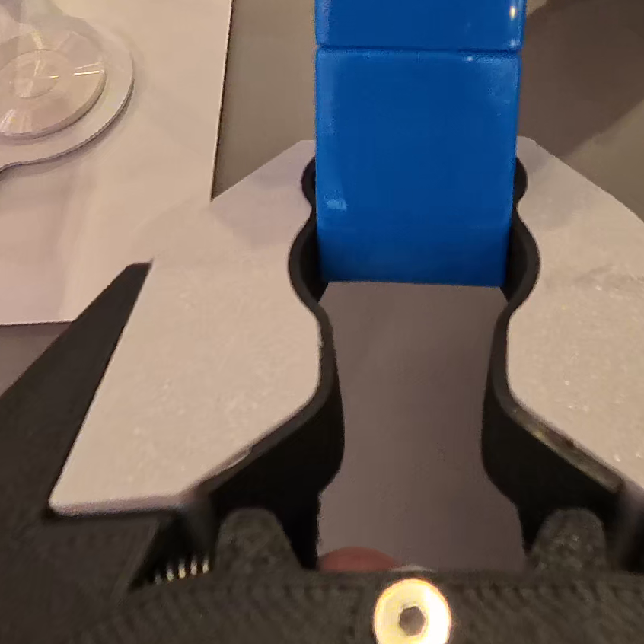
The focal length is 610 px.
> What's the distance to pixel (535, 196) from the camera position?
About 3.9 in from the camera.
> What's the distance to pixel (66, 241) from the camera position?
About 10.8 in from the camera.
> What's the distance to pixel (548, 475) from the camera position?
About 2.8 in from the camera.
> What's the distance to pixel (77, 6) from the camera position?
About 12.3 in from the camera.
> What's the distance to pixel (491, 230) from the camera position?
About 3.7 in from the camera.
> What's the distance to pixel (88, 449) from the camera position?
About 2.9 in from the camera.
